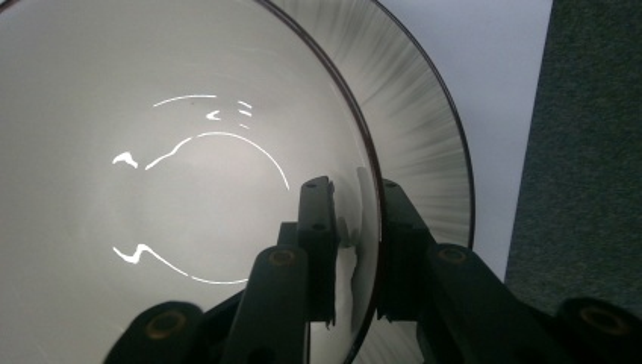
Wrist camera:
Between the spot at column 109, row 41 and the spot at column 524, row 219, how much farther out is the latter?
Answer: The offset in depth of the spot at column 524, row 219 relative to the spot at column 109, row 41 is 0.696 metres.
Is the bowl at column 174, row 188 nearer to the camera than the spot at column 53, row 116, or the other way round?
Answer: Of the bowl at column 174, row 188 and the spot at column 53, row 116, the one nearer the lens is the spot at column 53, row 116.
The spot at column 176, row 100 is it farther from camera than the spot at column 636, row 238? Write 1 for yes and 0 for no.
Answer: 0
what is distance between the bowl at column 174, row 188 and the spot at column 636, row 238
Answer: From the bowl at column 174, row 188 to the spot at column 636, row 238 it is 1.036 metres.
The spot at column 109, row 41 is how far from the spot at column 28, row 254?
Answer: distance from the spot at column 28, row 254 to the spot at column 109, row 41 is roughly 0.096 metres
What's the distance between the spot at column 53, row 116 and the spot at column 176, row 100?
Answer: distance from the spot at column 53, row 116 to the spot at column 176, row 100 is roughly 0.043 metres
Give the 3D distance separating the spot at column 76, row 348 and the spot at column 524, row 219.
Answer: The distance from the spot at column 76, row 348 to the spot at column 524, row 219 is 0.896 metres.
